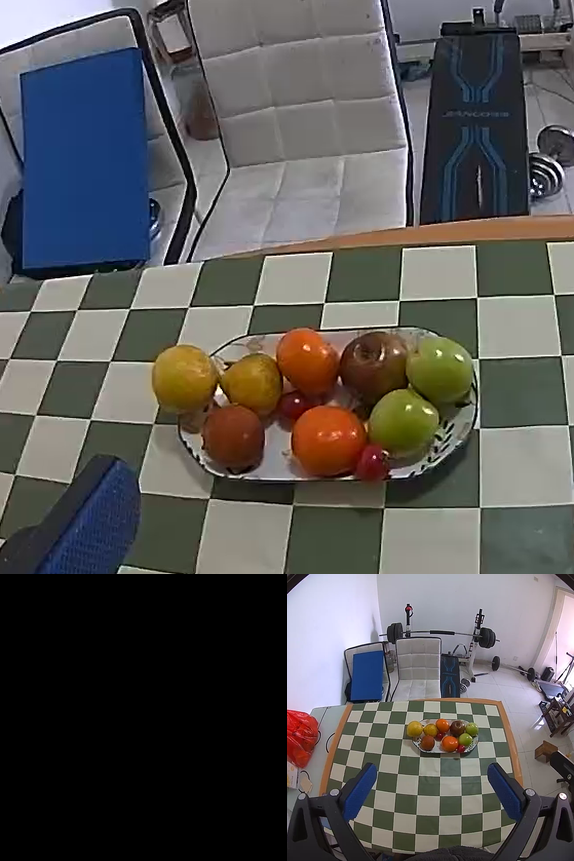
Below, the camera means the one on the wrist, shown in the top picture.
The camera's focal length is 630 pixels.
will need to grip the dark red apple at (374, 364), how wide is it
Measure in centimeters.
5.9 cm.
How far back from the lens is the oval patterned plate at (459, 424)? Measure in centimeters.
53.0 cm.
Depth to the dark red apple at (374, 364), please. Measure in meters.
0.535 m.
